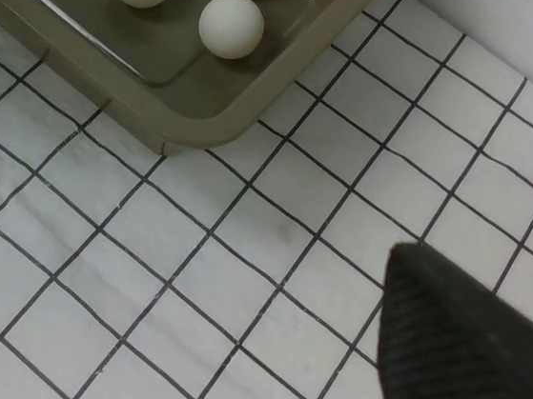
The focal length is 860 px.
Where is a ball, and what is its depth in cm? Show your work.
Location: (232, 20)
Opposite edges: (199, 26), (263, 26)
Size in pixels = 263 - 199 = 64 px
True size ≈ 4.0 cm
Depth = focal length × true size / size in pixels = 860 × 4.0 / 64 = 53.8 cm
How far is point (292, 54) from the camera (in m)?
0.459
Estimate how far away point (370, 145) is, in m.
0.579
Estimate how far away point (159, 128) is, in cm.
42.2
